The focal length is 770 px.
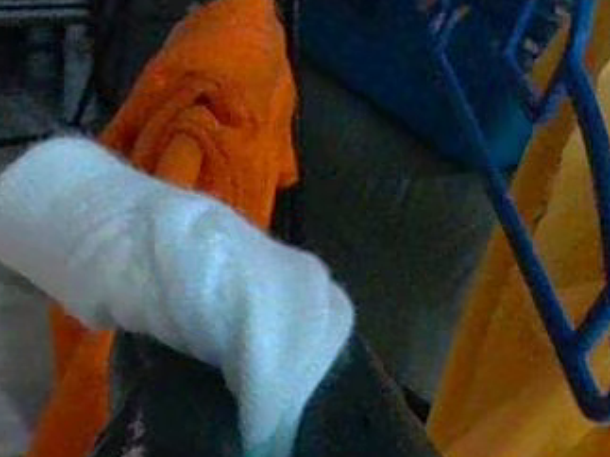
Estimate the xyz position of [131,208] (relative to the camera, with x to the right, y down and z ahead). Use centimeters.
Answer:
(-1.8, -0.2, 7.6)

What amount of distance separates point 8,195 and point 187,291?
0.030 metres

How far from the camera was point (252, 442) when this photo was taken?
2.46 inches

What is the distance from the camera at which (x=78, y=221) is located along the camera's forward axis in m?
0.077

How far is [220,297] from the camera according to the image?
66 mm

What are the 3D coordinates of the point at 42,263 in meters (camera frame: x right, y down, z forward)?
(-0.028, 0.004, 0.079)

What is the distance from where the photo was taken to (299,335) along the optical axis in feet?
0.215

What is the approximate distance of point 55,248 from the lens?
0.077 meters

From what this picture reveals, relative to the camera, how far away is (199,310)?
6.7 centimetres

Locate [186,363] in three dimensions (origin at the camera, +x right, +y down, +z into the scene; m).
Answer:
(-0.011, 0.012, 0.067)

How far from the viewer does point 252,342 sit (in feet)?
0.211

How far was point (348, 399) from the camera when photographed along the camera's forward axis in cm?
6.4

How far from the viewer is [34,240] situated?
80mm
